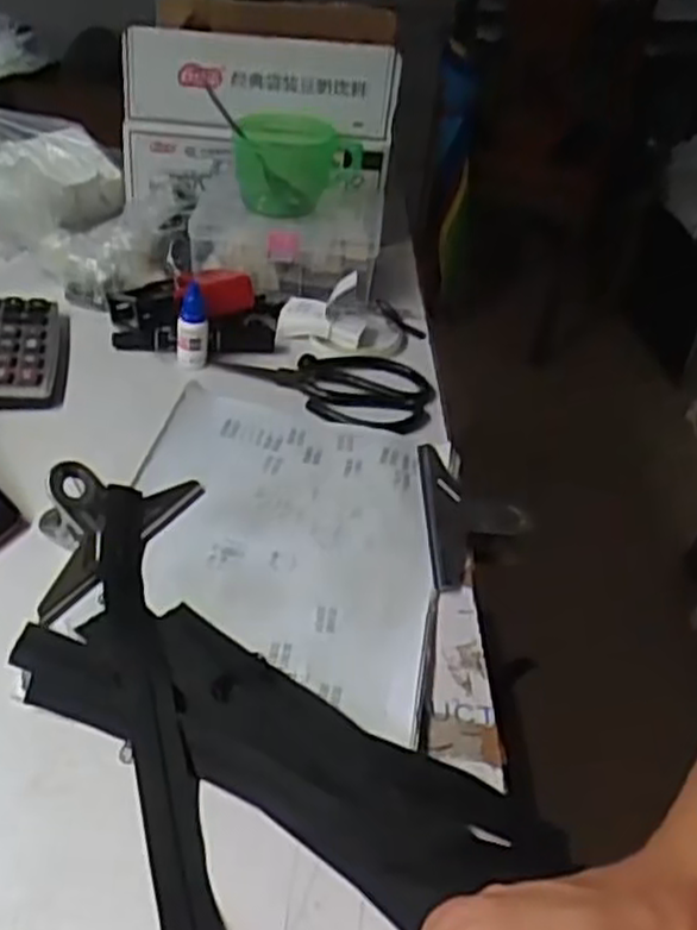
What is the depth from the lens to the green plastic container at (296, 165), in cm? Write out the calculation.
Edge pixels: (232, 160), (362, 160)
Real span across the view ≈ 12.6 cm
Span in pixels = 362 - 232 = 130 px
Focal length ≈ 880 px
Depth = focal length × real span / span in pixels = 880 × 12.6 / 130 = 85.3 cm
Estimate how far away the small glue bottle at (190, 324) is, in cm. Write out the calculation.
Edge pixels: (194, 278), (191, 368)
Real span across the view ≈ 7.4 cm
Span in pixels = √((194 - 191)² + (368 - 278)²) = 90 px
Depth = focal length × real span / span in pixels = 880 × 7.4 / 90 = 72.4 cm
